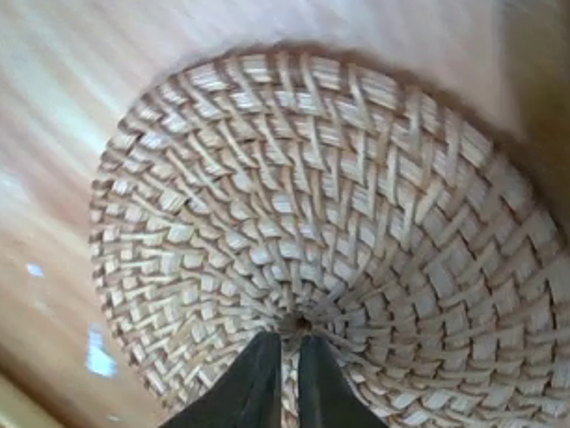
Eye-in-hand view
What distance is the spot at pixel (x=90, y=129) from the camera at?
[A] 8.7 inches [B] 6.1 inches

B

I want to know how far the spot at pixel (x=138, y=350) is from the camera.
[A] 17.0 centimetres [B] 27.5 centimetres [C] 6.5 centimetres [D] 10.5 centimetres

A

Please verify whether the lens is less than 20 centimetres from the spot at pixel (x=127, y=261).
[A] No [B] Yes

B

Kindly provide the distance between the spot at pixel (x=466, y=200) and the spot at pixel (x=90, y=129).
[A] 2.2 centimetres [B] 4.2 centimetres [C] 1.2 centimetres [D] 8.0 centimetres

D

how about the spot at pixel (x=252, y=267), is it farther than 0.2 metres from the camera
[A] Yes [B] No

B

